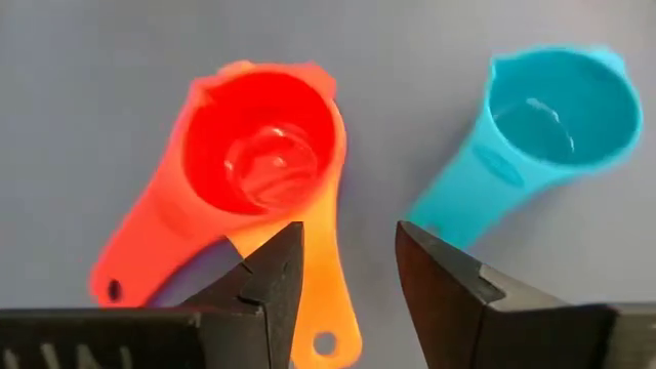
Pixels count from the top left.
Q: If the gripper needs to retreat from the red cup at x=260, y=154, does it go right or left from the camera's viewpoint?
A: right
Q: If the light blue cup at x=555, y=117 were nudged slightly to the right from the camera's view, would the light blue cup at x=555, y=117 and the red cup at x=260, y=154 end up closer together or further apart?
A: further apart
Q: In a NumPy image array indexed as img[row, col] with row 0 at the top, is the row index of the orange handle at x=323, y=272 larger than that of the red cup at x=260, y=154?
A: yes
Q: Looking from the camera, where would a wedge on the light blue cup at x=555, y=117 stop it from drifting sideways into the orange handle at x=323, y=272, left or right?
A: left
Q: Reading the photo row by row from the top, which of the light blue cup at x=555, y=117 or the orange handle at x=323, y=272 would you reach first?
A: the light blue cup
